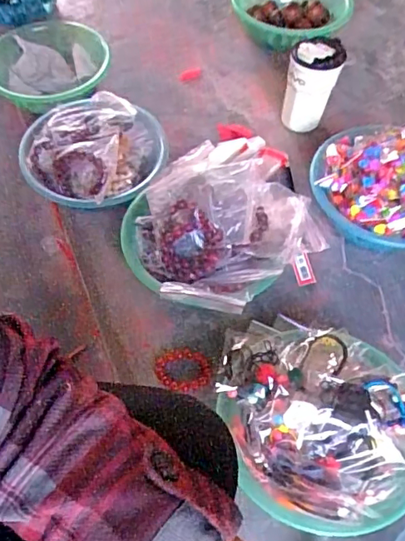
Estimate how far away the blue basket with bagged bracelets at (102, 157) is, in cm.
82.9
